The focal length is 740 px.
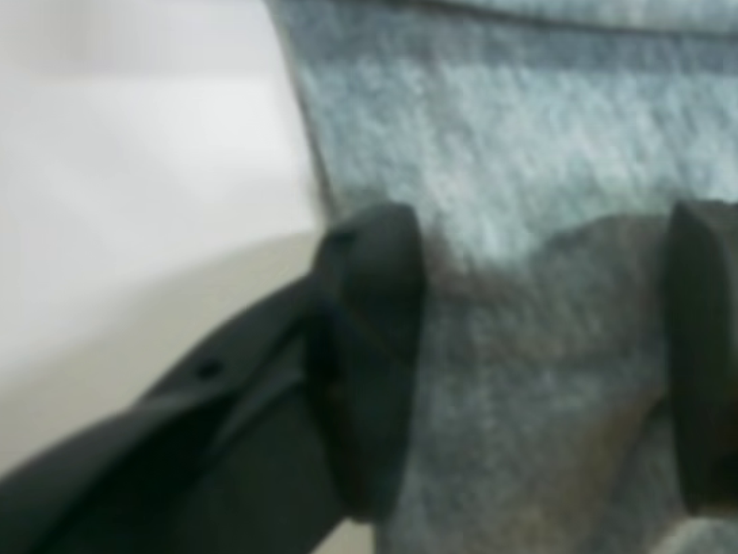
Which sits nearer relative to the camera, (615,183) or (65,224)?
(615,183)

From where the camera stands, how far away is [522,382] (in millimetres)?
114

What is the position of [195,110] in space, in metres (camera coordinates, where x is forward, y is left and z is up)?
(0.146, 0.029, 0.030)

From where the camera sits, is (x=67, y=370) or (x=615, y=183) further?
(x=67, y=370)

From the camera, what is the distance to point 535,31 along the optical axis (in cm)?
11.7

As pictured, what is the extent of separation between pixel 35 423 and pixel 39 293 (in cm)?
2.4

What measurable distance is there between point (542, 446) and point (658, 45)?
6.7 cm

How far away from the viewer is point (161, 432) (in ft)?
0.249

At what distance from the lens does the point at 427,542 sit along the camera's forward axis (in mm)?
118

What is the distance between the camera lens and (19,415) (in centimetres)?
16.0

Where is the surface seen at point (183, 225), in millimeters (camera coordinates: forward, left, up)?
(147, 32, 9)

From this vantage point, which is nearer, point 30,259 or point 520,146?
point 520,146

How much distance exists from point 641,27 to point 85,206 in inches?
4.17

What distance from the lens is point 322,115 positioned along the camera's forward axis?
5.00 inches

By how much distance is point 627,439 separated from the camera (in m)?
0.109

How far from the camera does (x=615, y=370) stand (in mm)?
109

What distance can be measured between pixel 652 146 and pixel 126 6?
100mm

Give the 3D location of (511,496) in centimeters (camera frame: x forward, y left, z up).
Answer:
(11.4, -2.2, -3.5)

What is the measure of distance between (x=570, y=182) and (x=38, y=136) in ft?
0.335

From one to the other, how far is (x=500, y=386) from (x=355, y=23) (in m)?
0.063

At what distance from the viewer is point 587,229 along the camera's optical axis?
4.41 inches
